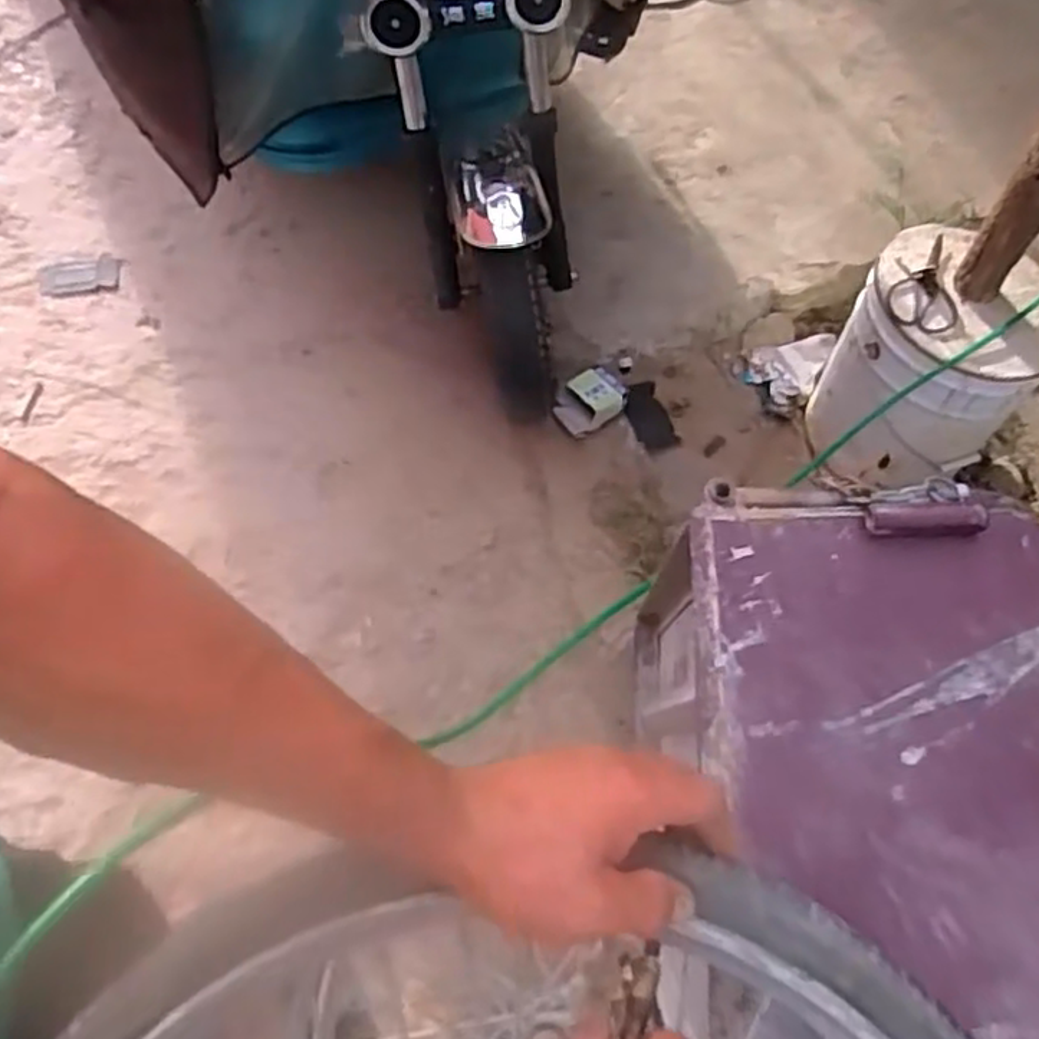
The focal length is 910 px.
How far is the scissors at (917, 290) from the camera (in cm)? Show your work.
Opposite edges: (940, 232), (940, 335)
Physical size across the view ≈ 15.0 cm
Size in pixels = 335 - 232 = 103 px
Depth = focal length * physical size / size in pixels = 910 * 15.0 / 103 = 132.5 cm
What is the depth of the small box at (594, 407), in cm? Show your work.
Opposite edges: (558, 423), (620, 379)
Physical size across the view ≈ 13.1 cm
Size in pixels = sqrt((620 - 558)^2 + (423 - 379)^2) = 76 px
Depth = focal length * physical size / size in pixels = 910 * 13.1 / 76 = 156.9 cm
